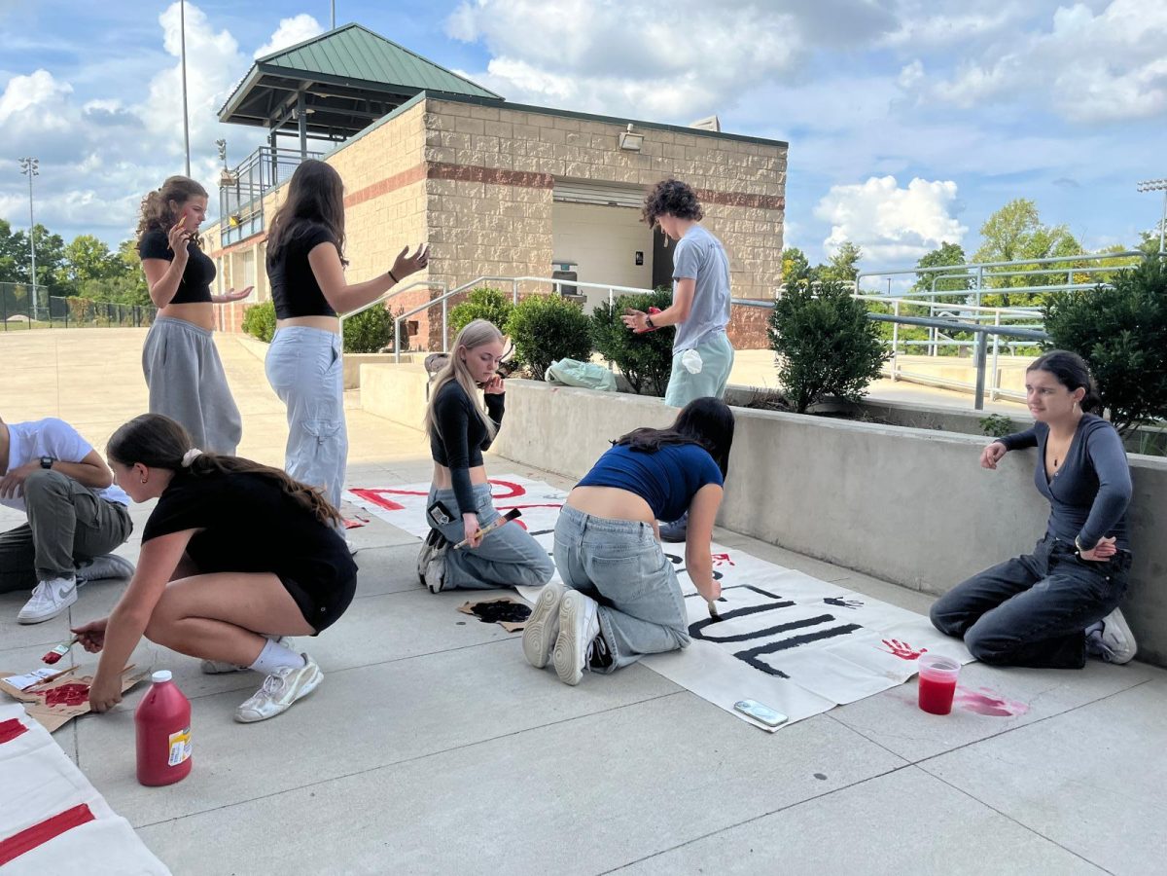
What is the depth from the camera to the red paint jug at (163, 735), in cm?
237.7
